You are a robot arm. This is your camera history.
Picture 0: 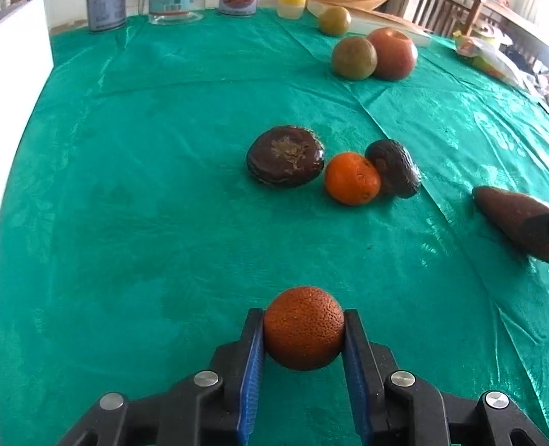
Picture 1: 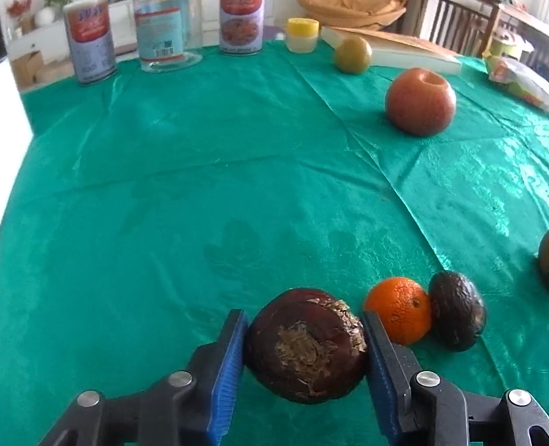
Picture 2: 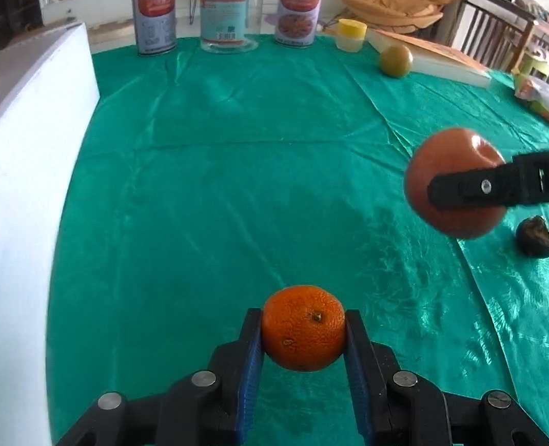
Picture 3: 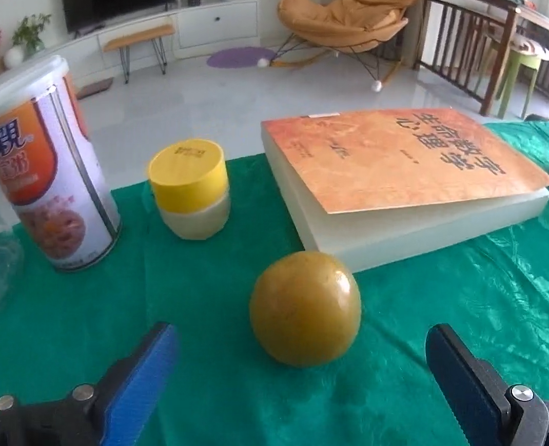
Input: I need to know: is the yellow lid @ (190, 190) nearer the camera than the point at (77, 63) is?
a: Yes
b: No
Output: a
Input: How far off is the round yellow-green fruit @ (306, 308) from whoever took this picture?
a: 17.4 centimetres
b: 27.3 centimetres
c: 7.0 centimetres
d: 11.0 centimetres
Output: d
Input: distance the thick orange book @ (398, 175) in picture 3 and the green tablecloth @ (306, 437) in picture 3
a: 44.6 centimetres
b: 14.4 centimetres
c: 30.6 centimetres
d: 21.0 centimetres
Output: b
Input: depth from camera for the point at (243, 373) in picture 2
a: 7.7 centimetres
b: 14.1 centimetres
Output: a
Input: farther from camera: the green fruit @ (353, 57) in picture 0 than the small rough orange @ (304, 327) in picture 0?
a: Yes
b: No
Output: a
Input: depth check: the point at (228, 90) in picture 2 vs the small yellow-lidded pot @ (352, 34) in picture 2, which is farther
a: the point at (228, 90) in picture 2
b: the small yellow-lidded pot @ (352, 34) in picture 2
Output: b
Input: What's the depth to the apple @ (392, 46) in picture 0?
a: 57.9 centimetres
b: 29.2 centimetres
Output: b
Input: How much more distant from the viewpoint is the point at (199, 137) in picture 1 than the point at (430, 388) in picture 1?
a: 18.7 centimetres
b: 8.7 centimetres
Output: a
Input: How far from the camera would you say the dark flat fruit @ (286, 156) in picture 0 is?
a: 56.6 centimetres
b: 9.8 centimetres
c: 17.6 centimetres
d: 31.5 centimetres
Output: c
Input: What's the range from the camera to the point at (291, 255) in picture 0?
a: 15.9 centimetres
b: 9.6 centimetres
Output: a
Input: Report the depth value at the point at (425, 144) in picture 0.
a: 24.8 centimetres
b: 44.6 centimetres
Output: a
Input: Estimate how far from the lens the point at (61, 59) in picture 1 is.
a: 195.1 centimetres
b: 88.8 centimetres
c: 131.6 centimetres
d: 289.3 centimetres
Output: a
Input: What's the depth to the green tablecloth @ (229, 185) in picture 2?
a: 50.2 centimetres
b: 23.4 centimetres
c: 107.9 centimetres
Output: b
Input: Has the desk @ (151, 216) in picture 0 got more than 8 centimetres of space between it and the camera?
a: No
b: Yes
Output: b
